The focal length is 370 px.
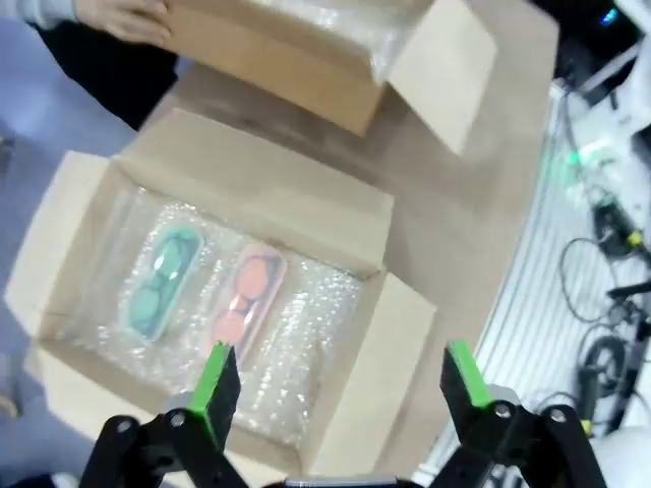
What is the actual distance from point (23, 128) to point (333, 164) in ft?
5.835

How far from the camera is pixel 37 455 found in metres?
1.063

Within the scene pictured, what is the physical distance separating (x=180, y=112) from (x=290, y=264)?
0.257m

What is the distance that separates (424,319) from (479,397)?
0.325 metres

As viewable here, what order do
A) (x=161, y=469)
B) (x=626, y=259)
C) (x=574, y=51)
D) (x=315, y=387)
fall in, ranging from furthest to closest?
(x=574, y=51)
(x=626, y=259)
(x=315, y=387)
(x=161, y=469)

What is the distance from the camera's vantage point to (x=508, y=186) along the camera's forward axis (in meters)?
0.555

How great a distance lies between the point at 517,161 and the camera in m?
0.567

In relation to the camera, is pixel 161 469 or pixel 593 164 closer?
pixel 161 469

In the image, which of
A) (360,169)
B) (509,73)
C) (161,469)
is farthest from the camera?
(509,73)

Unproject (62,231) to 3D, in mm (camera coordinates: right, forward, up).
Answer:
(-321, 370, 22)

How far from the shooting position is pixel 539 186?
73.3 centimetres

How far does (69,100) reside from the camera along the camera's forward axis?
4.527ft

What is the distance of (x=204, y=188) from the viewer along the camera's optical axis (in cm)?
44.8

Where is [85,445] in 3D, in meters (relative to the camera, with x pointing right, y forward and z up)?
(-0.973, 1.122, -0.798)

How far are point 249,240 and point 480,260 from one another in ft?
1.108

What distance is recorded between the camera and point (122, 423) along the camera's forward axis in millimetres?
87

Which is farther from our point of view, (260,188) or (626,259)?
(626,259)

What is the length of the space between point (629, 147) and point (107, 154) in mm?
1848

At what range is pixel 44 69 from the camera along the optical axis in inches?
54.50

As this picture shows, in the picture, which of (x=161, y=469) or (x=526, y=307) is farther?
(x=526, y=307)

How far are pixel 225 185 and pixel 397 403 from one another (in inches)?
12.92

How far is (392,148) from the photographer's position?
53.3 cm

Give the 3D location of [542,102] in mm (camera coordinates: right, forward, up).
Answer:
(434, 608, 295)
